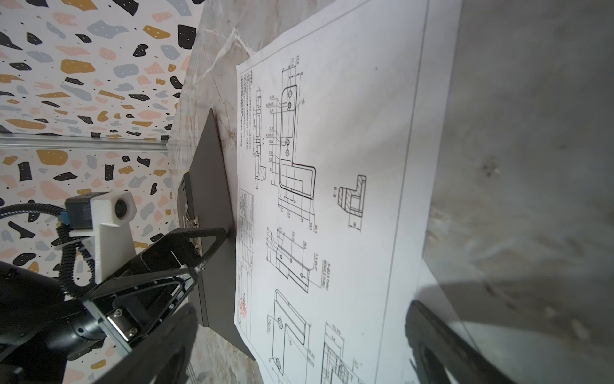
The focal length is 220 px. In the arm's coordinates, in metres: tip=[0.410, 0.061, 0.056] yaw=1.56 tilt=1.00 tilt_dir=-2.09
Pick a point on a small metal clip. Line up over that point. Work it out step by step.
Small metal clip: pixel (191, 219)
Where the gripper would land: (358, 285)
Offset right in the picture ≈ -0.423 m
Offset up in the picture ≈ -0.024 m (measured in the arm's xy plane; from this camera angle, the point appears above the landing spot)
Picture right, in the arm's axes = (cos(yaw), sin(yaw)) = (cos(1.56), sin(1.56)) = (0.011, 1.000)
Picture up, in the arm's axes = (-sin(yaw), cos(yaw)) = (-1.000, 0.011)
Move = offset right × picture right + offset up × picture up = -0.423 × (0.011, 1.000) + (-0.024) × (-1.000, 0.011) = (0.019, -0.423) m
Target = tip + move = (0.410, 0.061) + (0.019, -0.423) = (0.429, -0.362) m
Length of the move = √(0.019² + (-0.423)²) = 0.423 m
Lined up already (within 0.02 m)? 0.423 ≥ 0.02, so no
